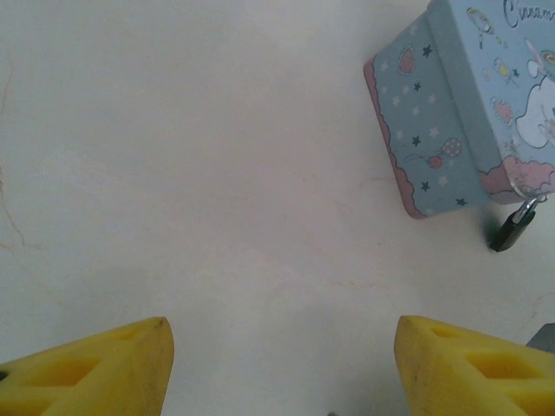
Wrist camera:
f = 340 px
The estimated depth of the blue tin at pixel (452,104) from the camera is 19.3 centimeters.
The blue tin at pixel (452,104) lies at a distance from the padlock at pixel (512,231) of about 12.2 centimeters.
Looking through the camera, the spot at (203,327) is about 16.6 centimeters away.
